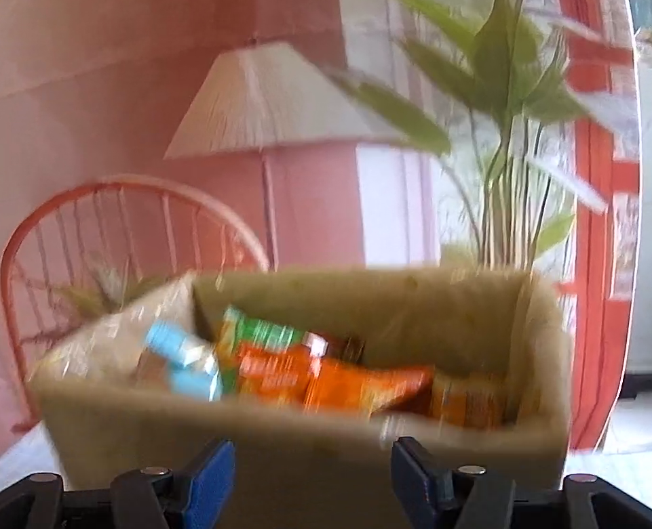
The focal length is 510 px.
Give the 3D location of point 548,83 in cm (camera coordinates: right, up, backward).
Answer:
(26.5, 22.3, -53.9)

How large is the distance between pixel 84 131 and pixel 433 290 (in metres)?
0.452

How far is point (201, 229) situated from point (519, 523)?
1.791 ft

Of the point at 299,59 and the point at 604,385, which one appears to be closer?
the point at 299,59

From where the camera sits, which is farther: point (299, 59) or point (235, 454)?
point (299, 59)

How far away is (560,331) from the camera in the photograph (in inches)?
9.34

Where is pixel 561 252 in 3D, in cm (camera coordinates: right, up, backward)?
(29.5, 2.1, -58.8)

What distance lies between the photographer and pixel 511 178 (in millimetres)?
565

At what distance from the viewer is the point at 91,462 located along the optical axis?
0.815ft

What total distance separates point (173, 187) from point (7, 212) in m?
0.238

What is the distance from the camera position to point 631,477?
388mm

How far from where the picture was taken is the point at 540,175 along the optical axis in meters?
0.564

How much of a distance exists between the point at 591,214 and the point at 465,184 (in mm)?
176

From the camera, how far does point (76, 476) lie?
0.857 ft

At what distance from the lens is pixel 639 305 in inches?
54.79

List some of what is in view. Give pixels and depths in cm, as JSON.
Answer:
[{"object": "green pack", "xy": [266, 336], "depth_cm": 35.7}]

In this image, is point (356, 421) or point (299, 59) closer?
point (356, 421)

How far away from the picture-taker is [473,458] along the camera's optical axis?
166 mm
